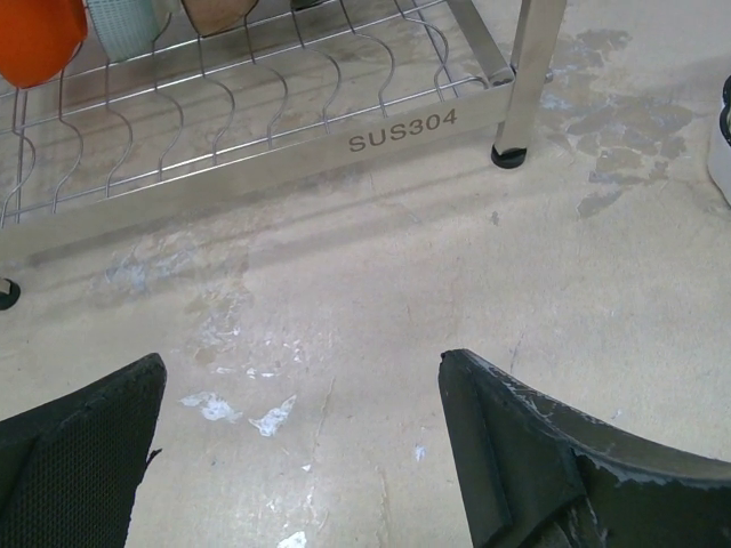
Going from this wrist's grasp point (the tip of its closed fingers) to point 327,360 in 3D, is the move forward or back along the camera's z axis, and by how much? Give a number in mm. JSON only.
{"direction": "forward", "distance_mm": 153}

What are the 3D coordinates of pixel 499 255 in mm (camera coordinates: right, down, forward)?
(85, -12, 319)

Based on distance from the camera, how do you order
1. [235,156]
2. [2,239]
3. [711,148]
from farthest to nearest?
1. [235,156]
2. [711,148]
3. [2,239]

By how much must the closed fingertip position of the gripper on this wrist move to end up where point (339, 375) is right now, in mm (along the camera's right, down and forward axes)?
(1, 35, 148)

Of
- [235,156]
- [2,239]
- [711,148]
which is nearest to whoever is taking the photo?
[2,239]

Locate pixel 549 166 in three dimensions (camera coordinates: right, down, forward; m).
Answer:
(0.125, -0.074, 0.344)

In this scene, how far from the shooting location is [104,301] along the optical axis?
33.4 cm

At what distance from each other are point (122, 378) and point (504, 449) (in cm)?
8.7

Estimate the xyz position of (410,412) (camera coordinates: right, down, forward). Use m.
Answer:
(0.025, 0.079, 0.282)

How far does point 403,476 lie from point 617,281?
0.564 ft

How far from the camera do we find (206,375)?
304 millimetres

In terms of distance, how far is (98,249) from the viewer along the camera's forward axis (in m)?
0.354

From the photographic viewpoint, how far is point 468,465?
0.123 metres

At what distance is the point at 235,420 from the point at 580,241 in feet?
0.791

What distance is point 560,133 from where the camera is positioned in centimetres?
35.5

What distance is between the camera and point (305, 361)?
301mm

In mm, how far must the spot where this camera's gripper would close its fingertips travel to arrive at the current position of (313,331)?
163

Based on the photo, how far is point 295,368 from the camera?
0.300 meters

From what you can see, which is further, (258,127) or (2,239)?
(258,127)

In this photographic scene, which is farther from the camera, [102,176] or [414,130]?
[102,176]

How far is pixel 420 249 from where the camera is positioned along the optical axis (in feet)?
1.071

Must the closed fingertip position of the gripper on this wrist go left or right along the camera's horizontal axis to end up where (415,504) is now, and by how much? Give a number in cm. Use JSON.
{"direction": "right", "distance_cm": 4.3}

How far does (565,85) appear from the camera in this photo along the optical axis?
37.3cm

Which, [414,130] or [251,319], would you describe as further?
[251,319]

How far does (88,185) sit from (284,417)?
0.254 m

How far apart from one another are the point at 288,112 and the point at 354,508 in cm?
29.3

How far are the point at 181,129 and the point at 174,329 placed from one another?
0.176 m
